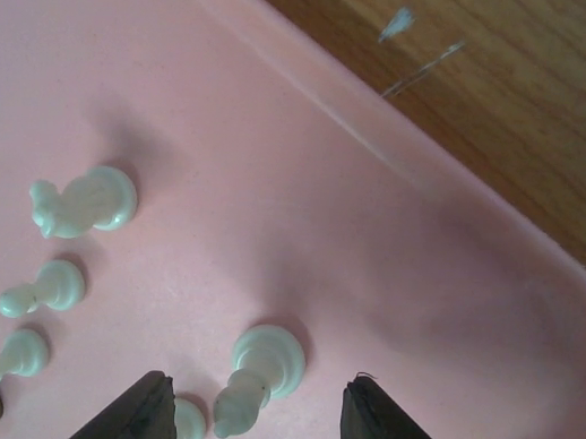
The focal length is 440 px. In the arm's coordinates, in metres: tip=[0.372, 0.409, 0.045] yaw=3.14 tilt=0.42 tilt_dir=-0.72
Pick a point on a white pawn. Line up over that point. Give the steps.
White pawn: at (268, 355)
Where the gripper would land: (262, 398)
Gap right in the image ≈ -0.004 m
Gap up in the image ≈ 0.002 m
Image right, in the arm's axes = (cos(yaw), sin(yaw)) = (cos(3.14), sin(3.14)) = (-1.000, 0.002)
Image up, in the arm's axes = (-sin(yaw), cos(yaw)) = (-0.002, -1.000)
Move = gap right × image right + gap up × image up = -0.004 × (-1.000, 0.002) + 0.002 × (-0.002, -1.000) = (0.004, -0.002) m
New position = tip + move = (0.372, 0.409) + (0.004, -0.002) = (0.376, 0.407) m
Distance to move = √(0.004² + (-0.002)²) = 0.004 m
Lined up before the move (within 0.02 m)? 0.004 < 0.02, so yes
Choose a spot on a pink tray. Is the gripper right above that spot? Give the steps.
Pink tray: at (300, 208)
Where the gripper would land: (262, 398)
Gap right in the image ≈ 0.001 m
Gap up in the image ≈ 0.039 m
Image right, in the arm's axes = (cos(yaw), sin(yaw)) = (cos(3.14), sin(3.14)) = (-1.000, 0.002)
Image up, in the arm's axes = (-sin(yaw), cos(yaw)) = (-0.002, -1.000)
Move = gap right × image right + gap up × image up = 0.001 × (-1.000, 0.002) + 0.039 × (-0.002, -1.000) = (-0.001, -0.039) m
New position = tip + move = (0.372, 0.409) + (-0.001, -0.039) = (0.371, 0.370) m
Distance to move = √((-0.001)² + (-0.039)²) = 0.039 m
Lined up (within 0.02 m)? 0.039 ≥ 0.02, so no
